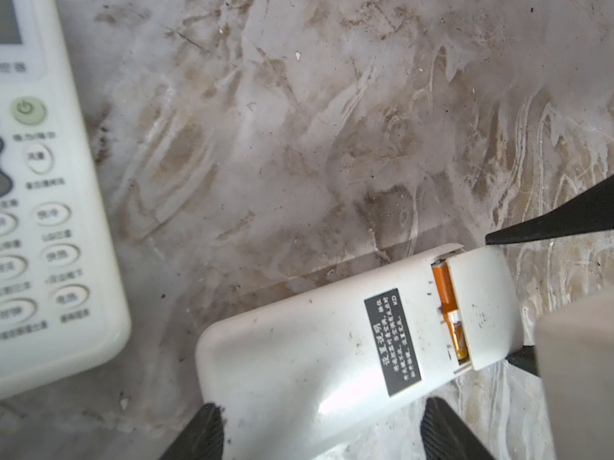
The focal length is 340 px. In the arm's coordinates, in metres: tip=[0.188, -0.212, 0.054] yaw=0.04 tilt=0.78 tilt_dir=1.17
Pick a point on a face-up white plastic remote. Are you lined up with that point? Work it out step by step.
Face-up white plastic remote: at (5, 292)
Where the gripper would land if lowered vertically: (286, 401)
Offset right in the image ≈ -0.083 m
Offset up in the image ≈ 0.033 m
Image right, in the arm's axes = (cos(yaw), sin(yaw)) = (cos(0.04), sin(0.04)) = (0.999, 0.040)
Image up, in the arm's axes = (-sin(yaw), cos(yaw)) = (-0.040, 0.999)
Move = offset right × image right + offset up × image up = -0.083 × (0.999, 0.040) + 0.033 × (-0.040, 0.999) = (-0.084, 0.030) m
Goal = tip + move = (0.188, -0.212) + (-0.084, 0.030) = (0.104, -0.182) m
Length of the move = √((-0.084)² + 0.030²) = 0.089 m
Lined up (within 0.02 m)? 0.089 ≥ 0.02, so no
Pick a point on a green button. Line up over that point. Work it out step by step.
Green button: at (28, 110)
Where the gripper would land if lowered vertically: (286, 401)
Offset right in the image ≈ -0.084 m
Offset up in the image ≈ 0.082 m
Image right, in the arm's axes = (cos(yaw), sin(yaw)) = (cos(0.04), sin(0.04)) = (0.999, 0.040)
Image up, in the arm's axes = (-sin(yaw), cos(yaw)) = (-0.040, 0.999)
Move = offset right × image right + offset up × image up = -0.084 × (0.999, 0.040) + 0.082 × (-0.040, 0.999) = (-0.087, 0.079) m
Goal = tip + move = (0.188, -0.212) + (-0.087, 0.079) = (0.101, -0.133) m
Length of the move = √((-0.087)² + 0.079²) = 0.118 m
Lined up to begin with (within 0.02 m)? 0.118 ≥ 0.02, so no
